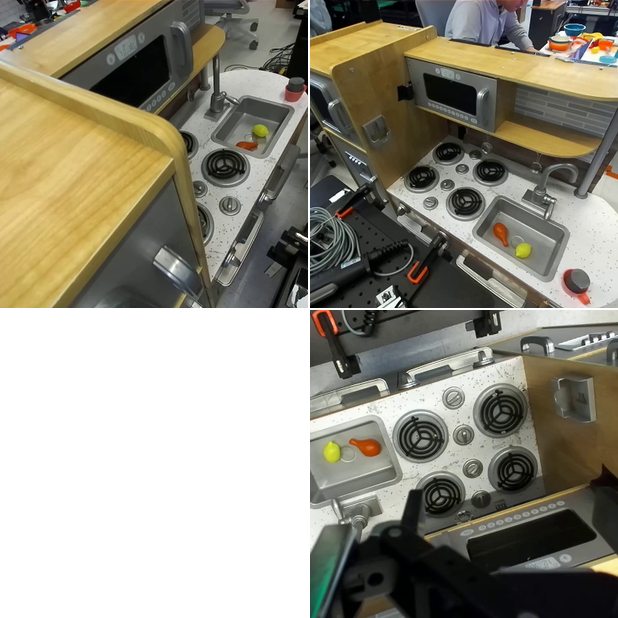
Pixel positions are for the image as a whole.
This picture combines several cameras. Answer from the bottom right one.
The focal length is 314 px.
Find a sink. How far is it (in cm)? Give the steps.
Pixel: (351, 472)
Edges: (328, 428), (351, 497)
Apparent size = sqrt((351 - 328)^2 + (497 - 428)^2) = 73 px
Physical size ≈ 18.2 cm
Distance from the camera = focal length * physical size / apparent size = 314 * 18.2 / 73 = 78.3 cm
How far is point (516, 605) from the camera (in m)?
0.071
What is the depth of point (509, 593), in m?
0.075
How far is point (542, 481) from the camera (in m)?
0.873
